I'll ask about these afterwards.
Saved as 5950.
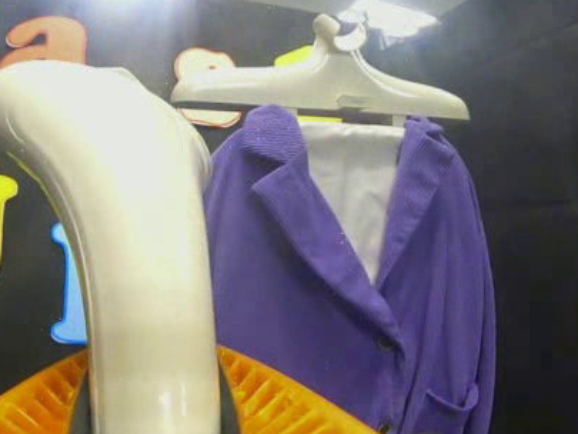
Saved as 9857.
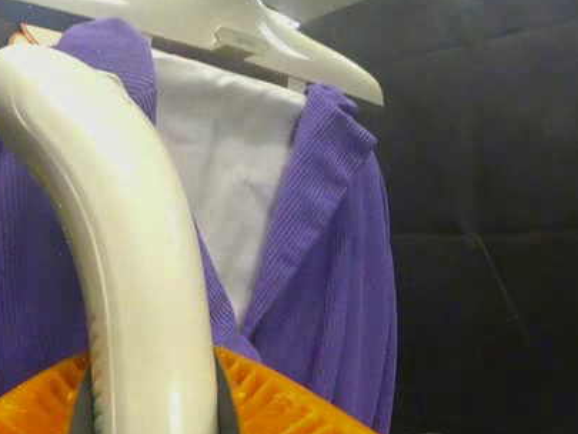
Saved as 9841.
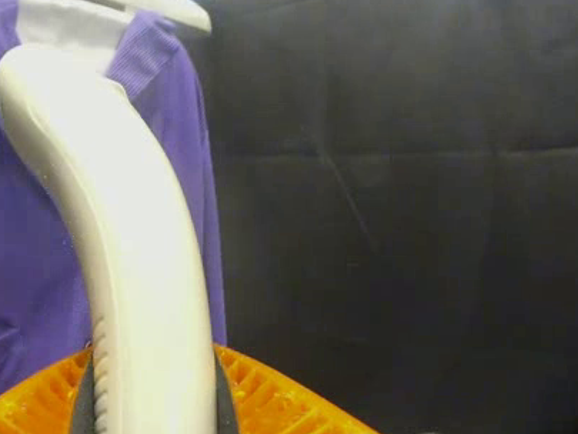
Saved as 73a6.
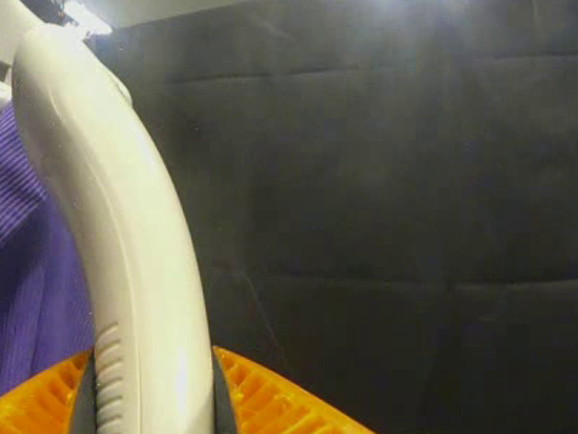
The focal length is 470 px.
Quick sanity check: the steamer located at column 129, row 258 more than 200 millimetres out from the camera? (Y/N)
N.
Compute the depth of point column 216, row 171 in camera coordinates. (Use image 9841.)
Around 1071 millimetres.
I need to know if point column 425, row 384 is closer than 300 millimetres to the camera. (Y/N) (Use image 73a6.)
N.
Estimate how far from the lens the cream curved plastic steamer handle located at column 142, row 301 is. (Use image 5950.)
The depth is 111 millimetres.
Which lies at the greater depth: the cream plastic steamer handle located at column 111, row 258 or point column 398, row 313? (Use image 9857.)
point column 398, row 313
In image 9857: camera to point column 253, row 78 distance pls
About 343 millimetres.
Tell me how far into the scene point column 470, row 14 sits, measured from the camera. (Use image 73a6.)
About 676 millimetres from the camera.
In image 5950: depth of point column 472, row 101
The camera is 1069 millimetres from point column 472, row 101.
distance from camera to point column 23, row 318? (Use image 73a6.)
The camera is 252 millimetres from point column 23, row 318.
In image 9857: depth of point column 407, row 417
The depth is 764 millimetres.
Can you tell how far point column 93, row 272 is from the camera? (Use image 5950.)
112 millimetres or so.
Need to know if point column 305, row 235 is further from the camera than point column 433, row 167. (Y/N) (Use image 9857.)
N.
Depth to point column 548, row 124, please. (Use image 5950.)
The camera is 857 millimetres from point column 548, row 124.
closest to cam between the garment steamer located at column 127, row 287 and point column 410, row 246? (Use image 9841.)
Looks like the garment steamer located at column 127, row 287.
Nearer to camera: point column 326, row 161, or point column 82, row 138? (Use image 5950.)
The closer one is point column 82, row 138.
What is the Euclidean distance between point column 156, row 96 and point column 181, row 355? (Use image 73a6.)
approx 865 millimetres
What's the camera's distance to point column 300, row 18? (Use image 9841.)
Depth: 950 millimetres.
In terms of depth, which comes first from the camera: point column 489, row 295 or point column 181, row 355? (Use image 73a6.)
Point column 181, row 355 is the nearer one.
